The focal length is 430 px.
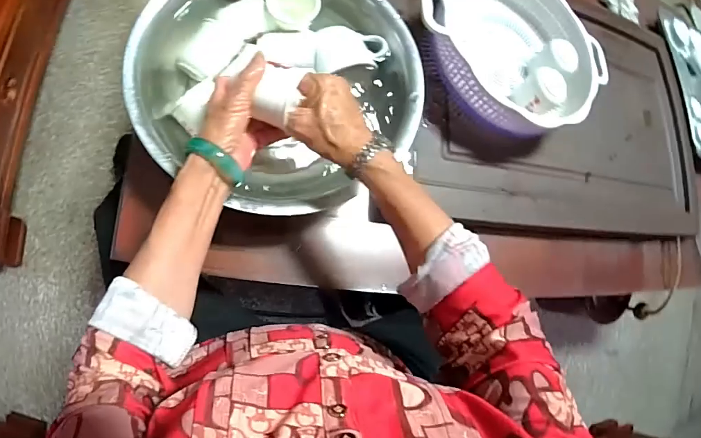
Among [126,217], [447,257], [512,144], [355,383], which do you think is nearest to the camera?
[355,383]

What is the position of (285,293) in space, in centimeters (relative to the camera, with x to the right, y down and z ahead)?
(-16.0, 18.9, 106.4)

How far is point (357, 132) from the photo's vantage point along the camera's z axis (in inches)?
14.84

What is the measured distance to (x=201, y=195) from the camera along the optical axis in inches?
14.01

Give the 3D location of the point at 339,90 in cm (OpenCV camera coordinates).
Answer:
(-0.8, -11.7, 38.2)

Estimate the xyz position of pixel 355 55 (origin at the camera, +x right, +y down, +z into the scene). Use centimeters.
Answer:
(1.2, -20.3, 51.2)

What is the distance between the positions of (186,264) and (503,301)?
0.269m

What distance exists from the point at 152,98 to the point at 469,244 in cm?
37.8

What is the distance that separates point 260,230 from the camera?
64.2 centimetres

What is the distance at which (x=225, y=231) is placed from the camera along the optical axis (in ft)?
2.162

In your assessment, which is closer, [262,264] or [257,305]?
[262,264]

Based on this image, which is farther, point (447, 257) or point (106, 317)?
point (447, 257)

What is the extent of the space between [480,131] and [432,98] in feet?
0.286

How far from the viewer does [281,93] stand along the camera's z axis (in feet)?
1.245

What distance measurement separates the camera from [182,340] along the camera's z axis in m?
0.328

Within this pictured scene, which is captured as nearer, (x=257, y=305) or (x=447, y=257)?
(x=447, y=257)

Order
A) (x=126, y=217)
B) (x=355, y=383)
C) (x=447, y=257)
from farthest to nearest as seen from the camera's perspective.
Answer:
(x=126, y=217) → (x=447, y=257) → (x=355, y=383)

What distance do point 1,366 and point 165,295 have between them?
938mm

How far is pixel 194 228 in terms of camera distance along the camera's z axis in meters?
0.352

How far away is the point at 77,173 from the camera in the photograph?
3.030 ft

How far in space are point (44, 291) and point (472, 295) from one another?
1.018m

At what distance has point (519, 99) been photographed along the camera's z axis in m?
0.594

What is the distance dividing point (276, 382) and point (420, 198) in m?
0.191
